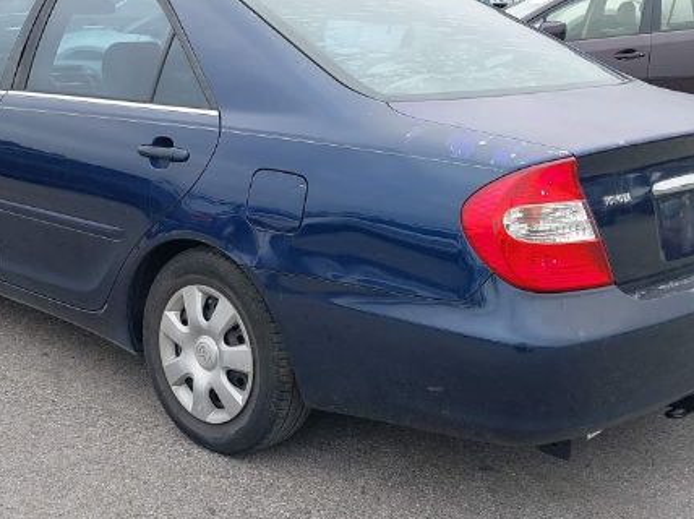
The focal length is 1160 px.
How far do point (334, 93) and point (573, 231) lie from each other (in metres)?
0.85

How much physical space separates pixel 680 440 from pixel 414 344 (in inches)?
51.6

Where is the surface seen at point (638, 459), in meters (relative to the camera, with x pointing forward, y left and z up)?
(3.86, -0.93, -0.65)

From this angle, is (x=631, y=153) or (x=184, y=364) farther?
(x=184, y=364)

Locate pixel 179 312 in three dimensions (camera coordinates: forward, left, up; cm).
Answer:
(380, 55, -17)

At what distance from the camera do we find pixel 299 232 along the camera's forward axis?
11.0ft

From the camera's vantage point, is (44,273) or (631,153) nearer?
(631,153)

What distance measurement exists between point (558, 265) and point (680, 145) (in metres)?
0.57

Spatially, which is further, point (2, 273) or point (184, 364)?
point (2, 273)

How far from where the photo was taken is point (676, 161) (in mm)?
3350

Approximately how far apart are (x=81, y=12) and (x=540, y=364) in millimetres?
2356

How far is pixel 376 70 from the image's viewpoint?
12.2ft

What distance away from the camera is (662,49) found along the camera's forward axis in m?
9.53

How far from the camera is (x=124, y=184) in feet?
12.7

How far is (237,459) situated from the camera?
12.4ft

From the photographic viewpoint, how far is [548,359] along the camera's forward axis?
3021 millimetres

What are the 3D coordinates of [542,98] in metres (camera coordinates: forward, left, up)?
(3.72, -0.60, 0.50)

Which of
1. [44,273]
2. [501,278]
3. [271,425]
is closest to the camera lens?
[501,278]

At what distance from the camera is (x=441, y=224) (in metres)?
3.09

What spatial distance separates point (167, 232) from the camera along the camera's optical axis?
371 centimetres

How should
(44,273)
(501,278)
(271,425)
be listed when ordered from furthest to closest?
1. (44,273)
2. (271,425)
3. (501,278)

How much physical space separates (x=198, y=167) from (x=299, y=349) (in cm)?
68

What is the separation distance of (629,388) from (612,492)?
58cm
